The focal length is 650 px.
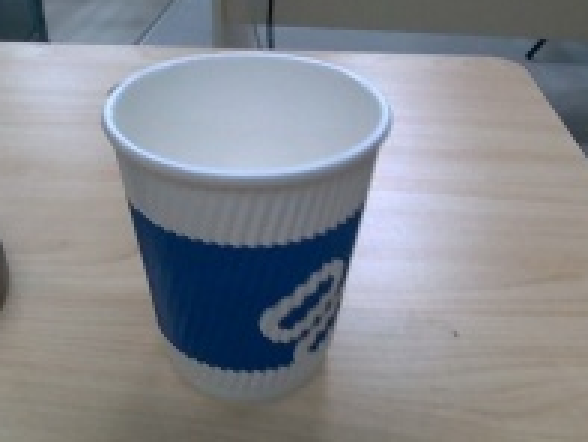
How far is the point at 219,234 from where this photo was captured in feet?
0.53

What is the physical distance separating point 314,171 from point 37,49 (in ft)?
1.27

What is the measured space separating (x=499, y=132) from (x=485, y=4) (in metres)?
1.24

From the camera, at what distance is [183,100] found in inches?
8.16

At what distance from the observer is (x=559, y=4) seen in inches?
58.40

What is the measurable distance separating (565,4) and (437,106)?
1273 millimetres

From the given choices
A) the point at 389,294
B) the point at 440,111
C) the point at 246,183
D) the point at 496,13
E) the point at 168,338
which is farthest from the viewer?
the point at 496,13

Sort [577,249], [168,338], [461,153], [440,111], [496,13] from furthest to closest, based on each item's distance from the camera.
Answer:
[496,13]
[440,111]
[461,153]
[577,249]
[168,338]

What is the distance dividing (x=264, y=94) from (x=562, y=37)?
1.50 meters

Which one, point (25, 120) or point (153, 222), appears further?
point (25, 120)

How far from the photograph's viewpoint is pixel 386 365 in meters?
0.23

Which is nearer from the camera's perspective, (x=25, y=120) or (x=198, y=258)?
(x=198, y=258)

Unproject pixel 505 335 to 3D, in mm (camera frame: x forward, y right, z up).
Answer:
(240, 76, -41)

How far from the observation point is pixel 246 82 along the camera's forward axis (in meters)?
0.21

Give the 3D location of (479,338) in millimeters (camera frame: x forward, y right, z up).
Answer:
(239, 66, -42)

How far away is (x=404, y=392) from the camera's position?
0.22 meters

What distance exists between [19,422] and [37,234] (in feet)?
0.34

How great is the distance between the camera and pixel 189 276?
6.90 inches

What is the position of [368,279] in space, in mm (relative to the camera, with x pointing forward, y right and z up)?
(263, 29, -23)

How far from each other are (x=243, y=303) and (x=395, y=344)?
0.08m

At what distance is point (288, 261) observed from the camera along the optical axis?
170 millimetres

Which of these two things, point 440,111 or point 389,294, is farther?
point 440,111

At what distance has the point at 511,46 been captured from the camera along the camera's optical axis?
7.859 ft
